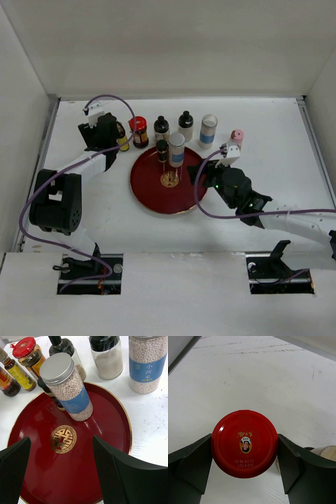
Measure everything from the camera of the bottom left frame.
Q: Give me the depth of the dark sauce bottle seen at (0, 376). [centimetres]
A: 41.2
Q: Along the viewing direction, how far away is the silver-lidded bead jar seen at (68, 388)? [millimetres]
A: 230
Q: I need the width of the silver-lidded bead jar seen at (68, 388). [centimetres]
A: 5.5
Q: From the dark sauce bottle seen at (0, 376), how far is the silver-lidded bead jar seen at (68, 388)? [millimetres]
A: 284
